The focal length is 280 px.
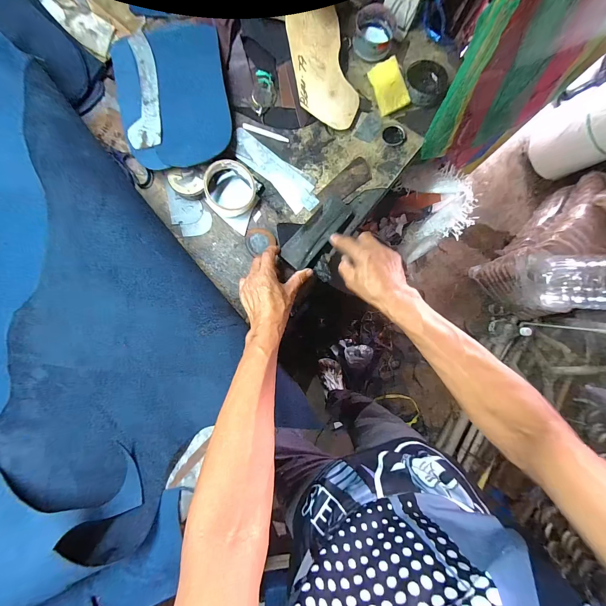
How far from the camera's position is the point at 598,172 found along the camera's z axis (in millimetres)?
1217

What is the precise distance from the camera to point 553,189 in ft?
4.347

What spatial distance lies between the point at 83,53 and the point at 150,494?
30.04 inches

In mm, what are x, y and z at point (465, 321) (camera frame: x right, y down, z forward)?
(792, 91, 1360)

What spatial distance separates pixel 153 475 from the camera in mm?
416

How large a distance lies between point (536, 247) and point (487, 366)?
113.5 centimetres

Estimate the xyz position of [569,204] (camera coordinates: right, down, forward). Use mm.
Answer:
(1145, -421, 1199)

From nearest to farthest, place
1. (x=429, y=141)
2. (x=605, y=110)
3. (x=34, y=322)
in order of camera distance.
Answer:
(x=34, y=322) → (x=429, y=141) → (x=605, y=110)

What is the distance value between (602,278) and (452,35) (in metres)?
0.982

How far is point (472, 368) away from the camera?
345 mm

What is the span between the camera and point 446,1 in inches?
19.96

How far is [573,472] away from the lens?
24.1 centimetres

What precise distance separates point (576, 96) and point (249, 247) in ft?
5.764

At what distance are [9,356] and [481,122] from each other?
90.1 centimetres

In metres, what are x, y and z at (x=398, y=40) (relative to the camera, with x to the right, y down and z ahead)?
(0.184, -0.508, 0.539)

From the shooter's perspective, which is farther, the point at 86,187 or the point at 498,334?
the point at 498,334

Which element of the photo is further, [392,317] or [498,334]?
[498,334]

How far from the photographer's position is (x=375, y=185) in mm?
512

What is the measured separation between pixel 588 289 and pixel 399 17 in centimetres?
110.5

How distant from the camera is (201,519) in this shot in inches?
9.50

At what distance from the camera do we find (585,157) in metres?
1.202

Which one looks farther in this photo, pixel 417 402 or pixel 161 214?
pixel 417 402

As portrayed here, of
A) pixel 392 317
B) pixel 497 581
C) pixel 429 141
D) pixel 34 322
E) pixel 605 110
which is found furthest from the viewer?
pixel 605 110
